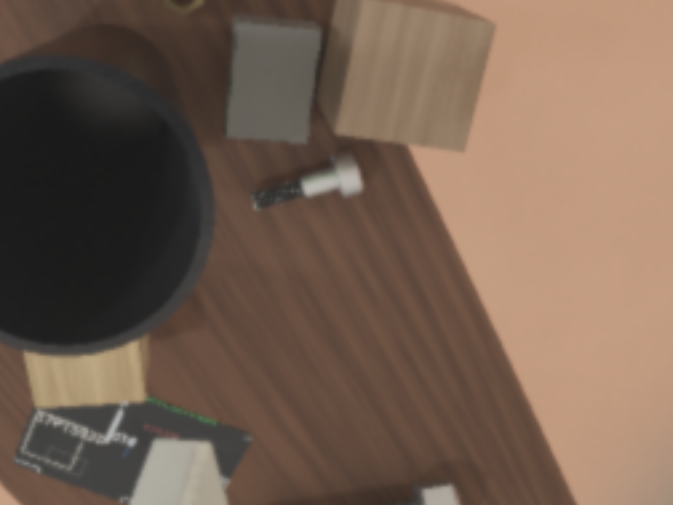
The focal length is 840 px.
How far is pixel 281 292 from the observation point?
12.19 inches

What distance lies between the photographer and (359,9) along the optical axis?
23.4 cm

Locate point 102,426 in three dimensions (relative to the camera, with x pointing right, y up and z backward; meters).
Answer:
(-0.093, -0.067, -0.320)

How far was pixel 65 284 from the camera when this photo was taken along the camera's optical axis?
0.209 metres

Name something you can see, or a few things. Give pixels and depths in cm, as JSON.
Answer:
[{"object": "block", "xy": [404, 68], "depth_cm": 24.0}, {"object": "bolt", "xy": [316, 183], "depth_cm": 28.2}, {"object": "nut", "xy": [182, 6], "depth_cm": 25.5}, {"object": "cup", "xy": [62, 196], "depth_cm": 24.7}, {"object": "card", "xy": [118, 442], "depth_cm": 32.4}]

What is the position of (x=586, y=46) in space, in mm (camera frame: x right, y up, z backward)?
(89, 75, -289)

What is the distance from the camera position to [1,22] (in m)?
0.253

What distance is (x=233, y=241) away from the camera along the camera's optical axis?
29.8cm

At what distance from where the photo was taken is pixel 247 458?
13.31 inches

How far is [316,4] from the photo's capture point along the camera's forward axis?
0.268 meters

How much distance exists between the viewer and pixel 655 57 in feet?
0.967
